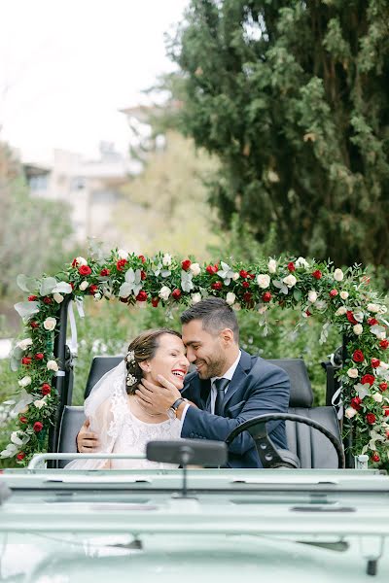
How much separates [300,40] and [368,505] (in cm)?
825

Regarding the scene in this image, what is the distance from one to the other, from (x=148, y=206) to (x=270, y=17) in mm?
17973

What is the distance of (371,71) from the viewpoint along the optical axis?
9.34m

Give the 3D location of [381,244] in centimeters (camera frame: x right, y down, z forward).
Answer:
(229, -58, 973)

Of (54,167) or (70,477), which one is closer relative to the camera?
(70,477)

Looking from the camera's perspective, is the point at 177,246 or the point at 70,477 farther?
the point at 177,246

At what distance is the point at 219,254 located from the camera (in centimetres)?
912

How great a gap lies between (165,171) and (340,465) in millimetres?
23452

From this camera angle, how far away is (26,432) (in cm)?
472

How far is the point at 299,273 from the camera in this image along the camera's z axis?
195 inches

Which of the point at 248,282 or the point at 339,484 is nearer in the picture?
the point at 339,484

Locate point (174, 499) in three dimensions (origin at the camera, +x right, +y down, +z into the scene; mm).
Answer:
(-53, 554, 2111)

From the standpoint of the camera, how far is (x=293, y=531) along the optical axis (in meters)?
1.77

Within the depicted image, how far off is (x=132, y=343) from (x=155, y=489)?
2141 mm

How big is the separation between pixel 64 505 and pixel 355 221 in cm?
762

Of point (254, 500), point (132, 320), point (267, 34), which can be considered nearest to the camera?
point (254, 500)

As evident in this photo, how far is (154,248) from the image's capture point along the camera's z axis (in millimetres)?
18281

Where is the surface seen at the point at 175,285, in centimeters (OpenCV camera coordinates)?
(-12, -4, 489)

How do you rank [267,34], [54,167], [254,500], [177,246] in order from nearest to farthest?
[254,500] < [267,34] < [177,246] < [54,167]

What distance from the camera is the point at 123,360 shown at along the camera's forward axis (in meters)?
4.88

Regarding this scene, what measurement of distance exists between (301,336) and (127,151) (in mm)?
19640

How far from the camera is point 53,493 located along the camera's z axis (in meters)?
2.26

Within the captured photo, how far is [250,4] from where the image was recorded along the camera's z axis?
10.0m
